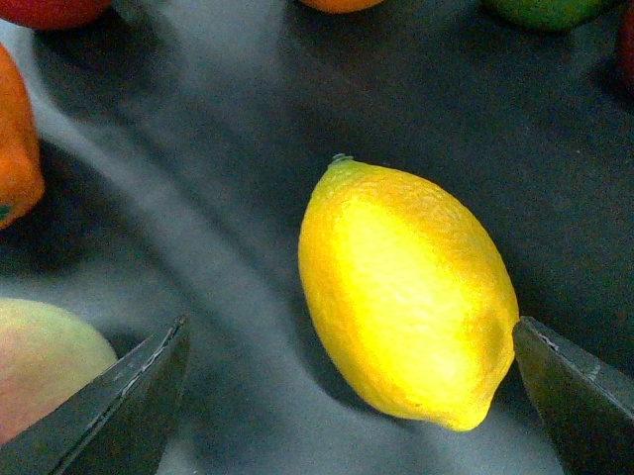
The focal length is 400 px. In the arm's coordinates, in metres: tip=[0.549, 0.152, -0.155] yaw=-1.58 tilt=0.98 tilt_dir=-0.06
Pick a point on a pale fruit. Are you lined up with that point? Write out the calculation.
Pale fruit: at (40, 367)
Spot straight below the gripper: (342, 339)
Error right in the image ≈ -0.080 m
Error up in the image ≈ -0.010 m
Image right, in the arm's axes = (cos(yaw), sin(yaw)) = (cos(-1.58), sin(-1.58)) = (-0.009, -1.000)
Image up, in the arm's axes = (-sin(yaw), cos(yaw)) = (1.000, -0.009)
Move = error right × image right + error up × image up = -0.080 × (-0.009, -1.000) + (-0.010) × (1.000, -0.009) = (-0.009, 0.080) m
New position = tip + move = (0.549, 0.152) + (-0.009, 0.080) = (0.540, 0.232) m
Distance to move = √((-0.009)² + 0.080²) = 0.081 m
Lined up (within 0.02 m)? 0.081 ≥ 0.02, so no
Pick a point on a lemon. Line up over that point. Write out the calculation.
Lemon: at (406, 291)
Spot straight below the gripper: (342, 339)
Error right in the image ≈ 0.016 m
Error up in the image ≈ 0.010 m
Image right, in the arm's axes = (cos(yaw), sin(yaw)) = (cos(-1.58), sin(-1.58)) = (-0.009, -1.000)
Image up, in the arm's axes = (-sin(yaw), cos(yaw)) = (1.000, -0.009)
Move = error right × image right + error up × image up = 0.016 × (-0.009, -1.000) + 0.010 × (1.000, -0.009) = (0.010, -0.016) m
New position = tip + move = (0.549, 0.152) + (0.010, -0.016) = (0.559, 0.136) m
Distance to move = √(0.010² + (-0.016)²) = 0.019 m
Lined up before the move (within 0.02 m)? 0.019 < 0.02, so yes
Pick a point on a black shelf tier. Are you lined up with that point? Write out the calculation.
Black shelf tier: at (199, 198)
Spot straight below the gripper: (342, 339)
Error right in the image ≈ -0.059 m
Error up in the image ≈ 0.074 m
Image right, in the arm's axes = (cos(yaw), sin(yaw)) = (cos(-1.58), sin(-1.58)) = (-0.009, -1.000)
Image up, in the arm's axes = (-sin(yaw), cos(yaw)) = (1.000, -0.009)
Move = error right × image right + error up × image up = -0.059 × (-0.009, -1.000) + 0.074 × (1.000, -0.009) = (0.075, 0.058) m
New position = tip + move = (0.549, 0.152) + (0.075, 0.058) = (0.624, 0.210) m
Distance to move = √(0.075² + 0.058²) = 0.095 m
Lined up (within 0.02 m)? 0.095 ≥ 0.02, so no
